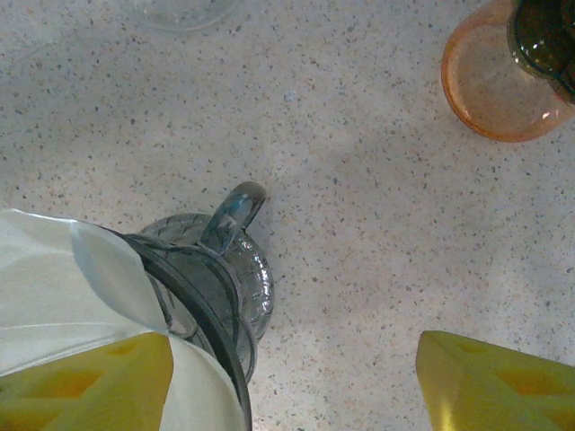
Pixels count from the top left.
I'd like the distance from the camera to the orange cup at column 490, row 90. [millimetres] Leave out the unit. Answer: 270
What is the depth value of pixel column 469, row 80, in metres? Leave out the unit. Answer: 0.269
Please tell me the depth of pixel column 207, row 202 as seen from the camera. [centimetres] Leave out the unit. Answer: 25.8
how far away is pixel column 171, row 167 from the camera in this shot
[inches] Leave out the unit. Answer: 10.1
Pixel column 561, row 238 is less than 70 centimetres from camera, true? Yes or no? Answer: Yes.
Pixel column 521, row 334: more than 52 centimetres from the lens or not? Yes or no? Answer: No.
